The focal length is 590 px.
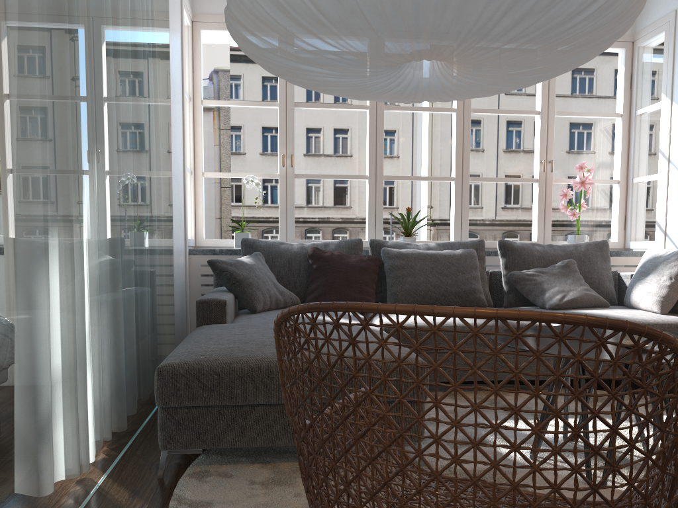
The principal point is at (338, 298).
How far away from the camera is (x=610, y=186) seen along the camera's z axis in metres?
48.8

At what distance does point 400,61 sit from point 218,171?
6031cm

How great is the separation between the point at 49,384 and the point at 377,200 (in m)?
3.33

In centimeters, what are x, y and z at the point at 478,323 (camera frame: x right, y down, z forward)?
(76, 14, 318)

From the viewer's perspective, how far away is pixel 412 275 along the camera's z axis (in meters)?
3.77

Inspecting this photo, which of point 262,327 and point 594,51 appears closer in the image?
point 594,51

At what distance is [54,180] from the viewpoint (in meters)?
1.60

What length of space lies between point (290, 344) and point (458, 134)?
12.9ft

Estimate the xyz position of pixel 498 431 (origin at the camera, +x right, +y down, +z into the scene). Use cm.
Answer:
(23, 19, 83)

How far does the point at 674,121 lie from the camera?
4.21 m

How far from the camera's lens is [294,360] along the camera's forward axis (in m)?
1.03

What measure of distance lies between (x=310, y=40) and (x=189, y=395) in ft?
4.09

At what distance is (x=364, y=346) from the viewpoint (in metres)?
2.26

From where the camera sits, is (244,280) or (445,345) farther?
(244,280)

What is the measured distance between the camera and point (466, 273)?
151 inches

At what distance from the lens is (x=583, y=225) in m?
49.7

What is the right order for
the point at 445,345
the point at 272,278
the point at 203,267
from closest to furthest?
1. the point at 445,345
2. the point at 272,278
3. the point at 203,267

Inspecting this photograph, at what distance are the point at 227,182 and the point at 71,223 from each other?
6014 cm

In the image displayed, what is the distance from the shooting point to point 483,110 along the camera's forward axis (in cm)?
460

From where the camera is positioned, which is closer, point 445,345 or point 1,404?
point 1,404

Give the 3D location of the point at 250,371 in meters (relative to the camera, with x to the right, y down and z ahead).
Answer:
(-0.31, 0.26, 2.04)

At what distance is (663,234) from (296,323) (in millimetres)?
4170

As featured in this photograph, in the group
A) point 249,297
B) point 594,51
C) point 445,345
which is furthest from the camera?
point 249,297
